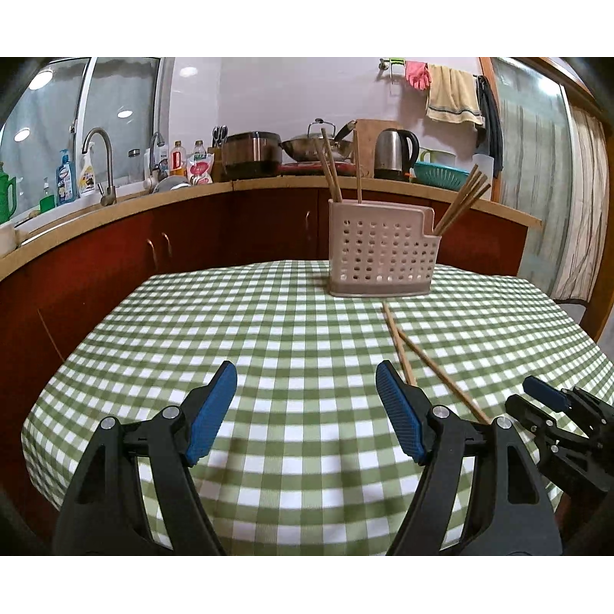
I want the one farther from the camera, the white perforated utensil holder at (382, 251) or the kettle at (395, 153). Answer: kettle
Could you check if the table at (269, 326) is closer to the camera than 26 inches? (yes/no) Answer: yes
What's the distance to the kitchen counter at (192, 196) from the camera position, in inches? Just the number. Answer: 25.5
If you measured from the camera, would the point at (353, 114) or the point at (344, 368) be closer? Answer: point at (344, 368)
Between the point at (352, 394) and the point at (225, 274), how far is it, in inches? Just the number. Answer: 13.9
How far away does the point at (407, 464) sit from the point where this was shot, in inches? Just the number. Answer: 5.6
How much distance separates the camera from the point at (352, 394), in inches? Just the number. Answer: 8.3
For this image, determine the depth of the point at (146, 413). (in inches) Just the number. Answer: 6.7
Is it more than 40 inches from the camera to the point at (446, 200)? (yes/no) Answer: no
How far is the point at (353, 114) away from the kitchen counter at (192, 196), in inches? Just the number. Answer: 38.6
